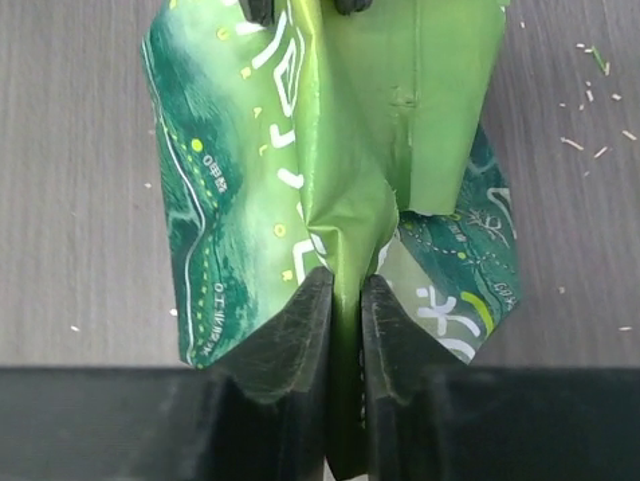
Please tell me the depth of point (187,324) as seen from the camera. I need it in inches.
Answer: 7.9 inches
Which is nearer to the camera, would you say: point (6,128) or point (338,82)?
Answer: point (338,82)
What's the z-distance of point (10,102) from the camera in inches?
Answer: 13.9 inches
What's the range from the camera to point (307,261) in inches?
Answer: 6.2 inches
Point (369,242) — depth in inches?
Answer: 5.3 inches
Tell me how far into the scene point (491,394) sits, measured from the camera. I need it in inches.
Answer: 1.3 inches
